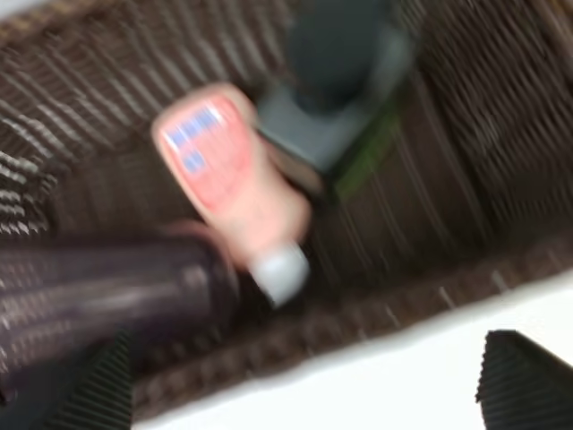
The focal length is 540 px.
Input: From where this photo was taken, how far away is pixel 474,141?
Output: 0.288 metres
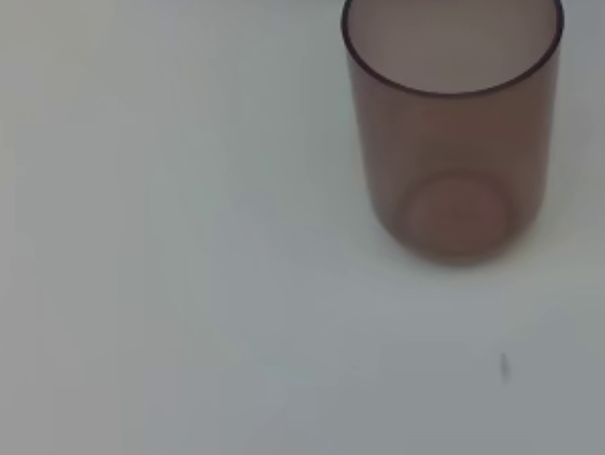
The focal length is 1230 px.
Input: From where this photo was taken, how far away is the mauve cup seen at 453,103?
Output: 0.355 metres
